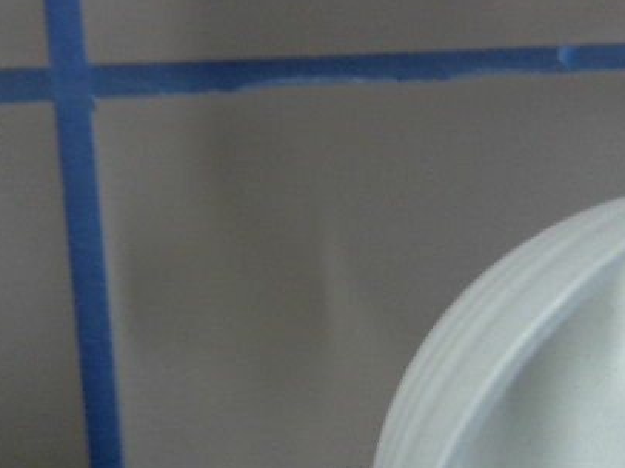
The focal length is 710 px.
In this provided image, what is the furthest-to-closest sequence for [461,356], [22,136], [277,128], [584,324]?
[277,128] → [22,136] → [584,324] → [461,356]

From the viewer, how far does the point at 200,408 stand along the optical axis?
23.1cm

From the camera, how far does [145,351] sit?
22.4 cm

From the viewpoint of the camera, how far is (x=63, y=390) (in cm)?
21.8

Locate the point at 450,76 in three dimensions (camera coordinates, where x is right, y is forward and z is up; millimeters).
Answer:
(47, 246, 54)

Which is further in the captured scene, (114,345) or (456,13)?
(456,13)

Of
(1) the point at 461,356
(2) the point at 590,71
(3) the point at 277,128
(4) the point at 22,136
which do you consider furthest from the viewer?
(2) the point at 590,71

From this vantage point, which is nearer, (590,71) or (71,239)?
(71,239)

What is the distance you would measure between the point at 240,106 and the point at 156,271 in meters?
0.058

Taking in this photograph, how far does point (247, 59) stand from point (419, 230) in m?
0.082

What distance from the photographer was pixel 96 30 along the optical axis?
211 millimetres

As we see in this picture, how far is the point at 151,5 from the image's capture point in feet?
0.707

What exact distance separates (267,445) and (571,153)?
5.97 inches

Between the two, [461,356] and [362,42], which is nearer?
[461,356]

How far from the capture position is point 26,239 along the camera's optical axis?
0.690 ft

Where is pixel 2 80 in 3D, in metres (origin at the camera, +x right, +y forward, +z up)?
(-0.088, 0.204, 0.043)

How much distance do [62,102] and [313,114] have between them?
77mm

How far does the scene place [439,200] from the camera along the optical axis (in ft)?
0.818

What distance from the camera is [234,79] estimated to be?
8.85 inches

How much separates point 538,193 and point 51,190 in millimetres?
166

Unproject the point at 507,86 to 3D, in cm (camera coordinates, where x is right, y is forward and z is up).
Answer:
(6.8, 25.3, 5.2)

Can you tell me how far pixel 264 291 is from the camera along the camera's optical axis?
0.233 metres

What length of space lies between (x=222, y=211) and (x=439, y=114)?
0.269 ft
